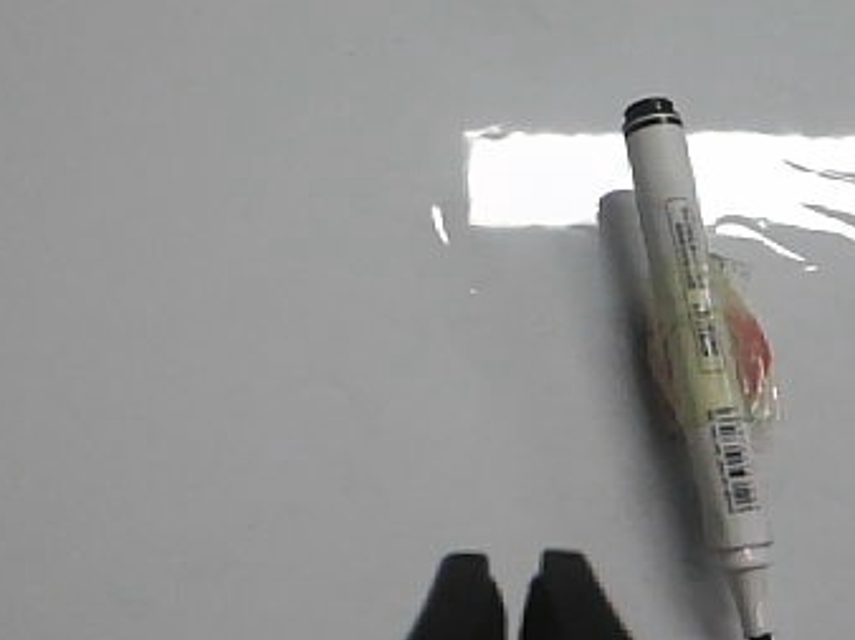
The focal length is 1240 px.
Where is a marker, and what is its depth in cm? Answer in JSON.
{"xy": [694, 332], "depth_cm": 29.4}
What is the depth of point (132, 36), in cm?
33.9
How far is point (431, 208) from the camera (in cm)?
32.7
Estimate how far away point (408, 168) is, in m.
0.33
